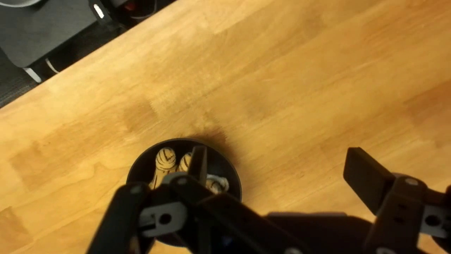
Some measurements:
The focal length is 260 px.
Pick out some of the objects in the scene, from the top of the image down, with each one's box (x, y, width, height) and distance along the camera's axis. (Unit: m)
- black bowl: [126, 138, 116, 109], 0.406 m
- champagne cork: [149, 147, 28, 42], 0.396 m

